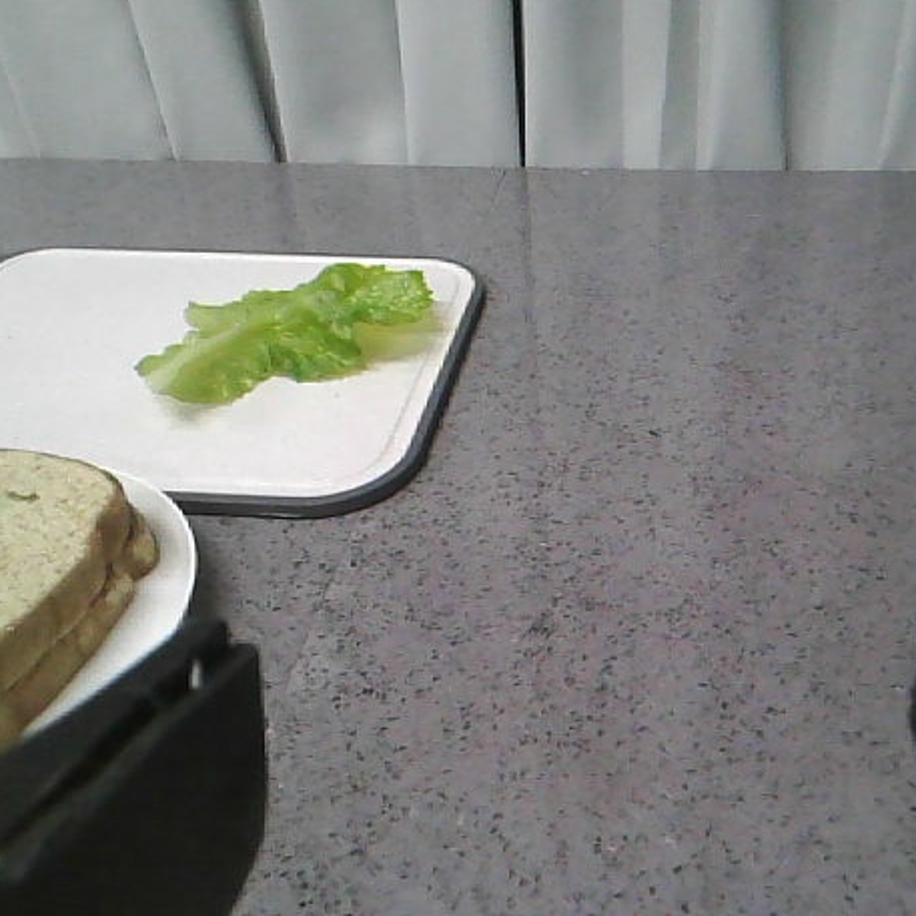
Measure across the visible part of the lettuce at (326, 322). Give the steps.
Physical span ≈ 14.9 cm
Edge pixels: (141, 374), (431, 294)
Span in the image = sqrt((431 - 141)^2 + (374 - 294)^2) = 301 px
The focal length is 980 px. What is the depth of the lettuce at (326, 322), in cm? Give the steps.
Distance = focal length * physical span / span in the image = 980 * 14.9 / 301 = 48.5 cm
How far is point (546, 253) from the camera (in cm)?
63.8
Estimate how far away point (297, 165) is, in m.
0.783
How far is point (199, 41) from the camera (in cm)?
73.7
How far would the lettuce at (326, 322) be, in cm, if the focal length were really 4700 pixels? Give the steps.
Distance = focal length * physical span / span in the image = 4700 * 14.9 / 301 = 232.7 cm
